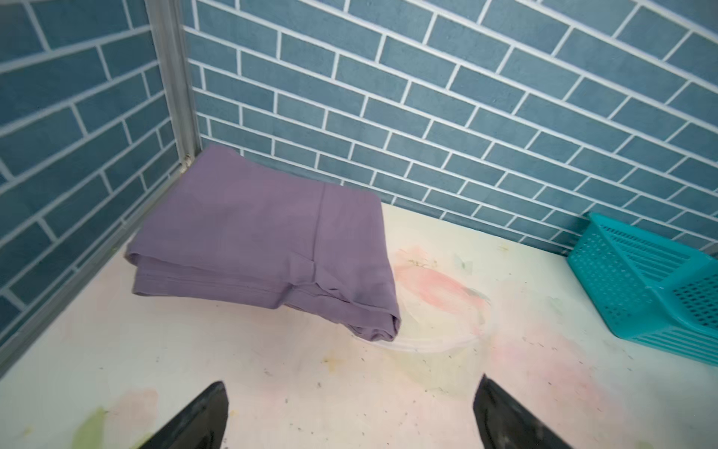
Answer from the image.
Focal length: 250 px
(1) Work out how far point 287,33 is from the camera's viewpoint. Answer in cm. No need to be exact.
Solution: I'd estimate 37 centimeters.
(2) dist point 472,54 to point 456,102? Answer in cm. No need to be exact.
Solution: Just about 6 centimeters.
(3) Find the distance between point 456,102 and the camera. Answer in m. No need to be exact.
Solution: 0.41 meters or so.
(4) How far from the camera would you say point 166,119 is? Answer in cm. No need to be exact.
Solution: 43 centimeters from the camera.
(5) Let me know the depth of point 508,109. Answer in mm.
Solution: The depth is 412 millimeters.
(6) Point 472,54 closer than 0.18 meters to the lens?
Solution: no
